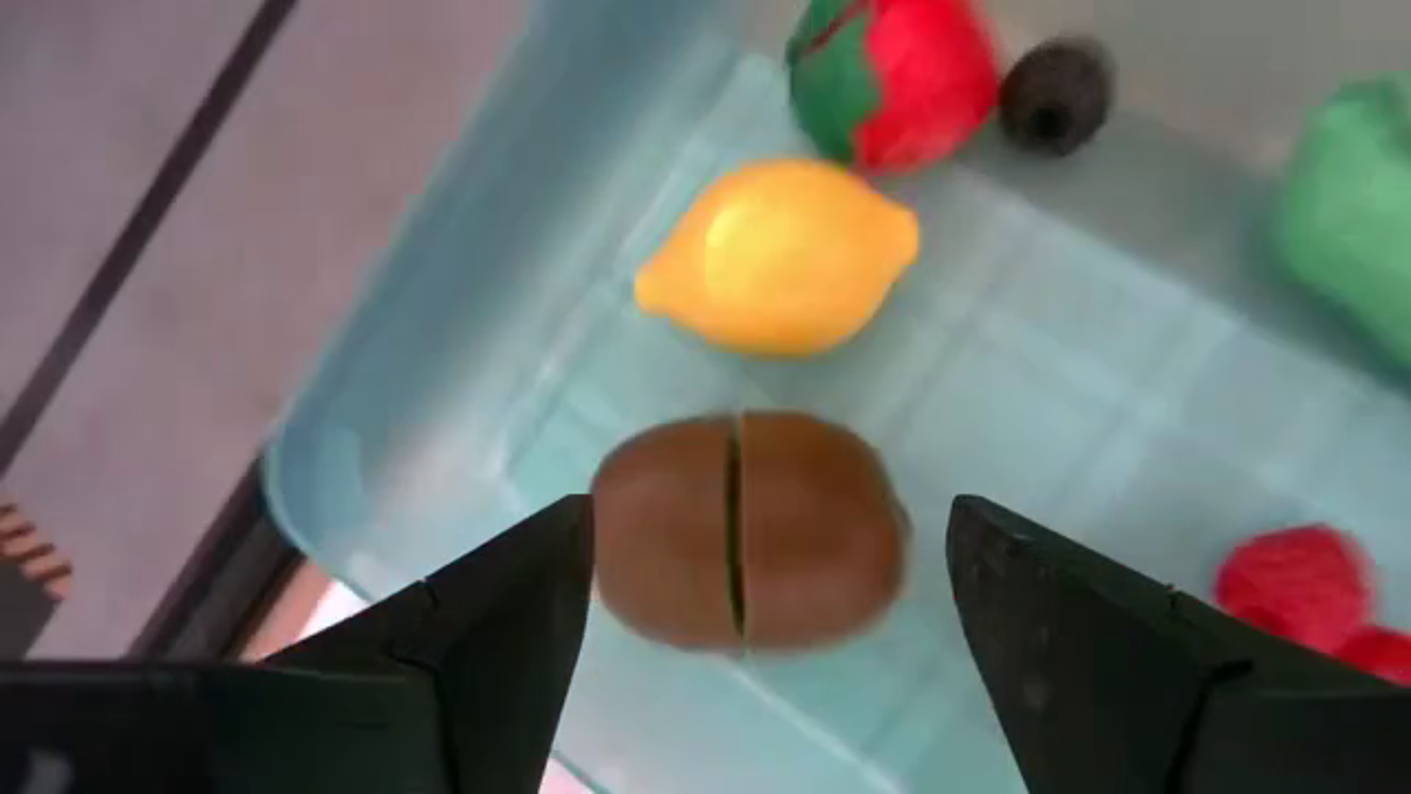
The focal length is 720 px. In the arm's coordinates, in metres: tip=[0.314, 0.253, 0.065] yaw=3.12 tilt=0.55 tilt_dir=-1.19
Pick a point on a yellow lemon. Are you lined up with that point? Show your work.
Yellow lemon: at (777, 252)
Going straight down, the gripper lands at: (785, 527)
Offset right in the picture ≈ -0.001 m
Offset up in the picture ≈ 0.051 m
Picture right, in the arm's axes = (cos(yaw), sin(yaw)) = (cos(3.12), sin(3.12)) = (-1.000, 0.022)
Picture up, in the arm's axes = (-sin(yaw), cos(yaw)) = (-0.022, -1.000)
Move = offset right × picture right + offset up × picture up = -0.001 × (-1.000, 0.022) + 0.051 × (-0.022, -1.000) = (0.000, -0.051) m
Goal = tip + move = (0.314, 0.253) + (0.000, -0.051) = (0.314, 0.202) m
Distance to move = √(0.000² + (-0.051)²) = 0.051 m
Lined up (within 0.02 m)? 0.051 ≥ 0.02, so no
